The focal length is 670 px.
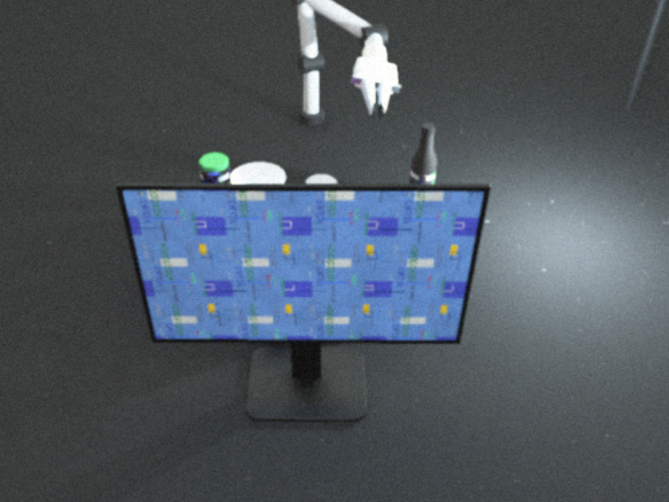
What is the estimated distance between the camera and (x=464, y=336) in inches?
53.57

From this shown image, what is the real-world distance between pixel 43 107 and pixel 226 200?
1.382m

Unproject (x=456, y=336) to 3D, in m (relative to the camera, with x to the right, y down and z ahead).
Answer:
(0.214, 0.149, 1.175)

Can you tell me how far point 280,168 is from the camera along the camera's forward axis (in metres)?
1.826

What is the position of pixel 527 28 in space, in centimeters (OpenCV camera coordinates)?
(74.7, -85.8, 259.4)

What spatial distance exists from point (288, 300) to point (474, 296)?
507 mm

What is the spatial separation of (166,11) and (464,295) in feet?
6.939

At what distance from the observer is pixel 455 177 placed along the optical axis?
1.801 metres

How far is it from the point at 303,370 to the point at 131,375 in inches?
12.99

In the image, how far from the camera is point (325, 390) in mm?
1239

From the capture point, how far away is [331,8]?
5.842 feet

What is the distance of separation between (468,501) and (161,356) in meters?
0.629

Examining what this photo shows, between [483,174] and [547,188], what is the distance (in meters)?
0.169

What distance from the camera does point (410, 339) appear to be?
46.36 inches

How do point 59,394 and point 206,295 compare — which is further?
point 59,394

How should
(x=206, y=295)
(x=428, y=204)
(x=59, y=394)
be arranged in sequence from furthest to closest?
1. (x=59, y=394)
2. (x=206, y=295)
3. (x=428, y=204)

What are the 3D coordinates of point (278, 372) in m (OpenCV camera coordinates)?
(-0.105, 0.231, 1.268)

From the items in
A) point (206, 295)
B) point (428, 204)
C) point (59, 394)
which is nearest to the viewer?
point (428, 204)

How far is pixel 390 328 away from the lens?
1.160 metres

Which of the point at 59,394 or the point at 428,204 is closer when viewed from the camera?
the point at 428,204

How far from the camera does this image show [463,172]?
5.976ft

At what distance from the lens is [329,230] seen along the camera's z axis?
3.343 ft
